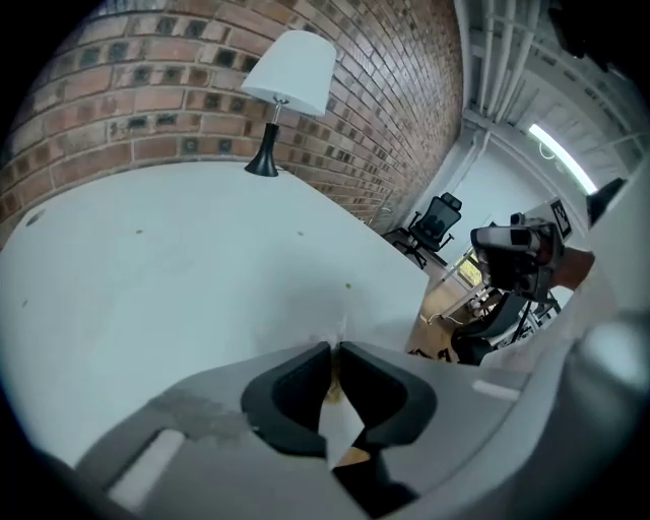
[INFO] measured depth of the office chair at [434, 217]: 2026 millimeters
[INFO] camera range to the spot at [454, 277]: 2670 millimeters
[INFO] Euclidean the office chair at [434, 217]–the thin white tissue at [338, 330]: 2595 millimeters
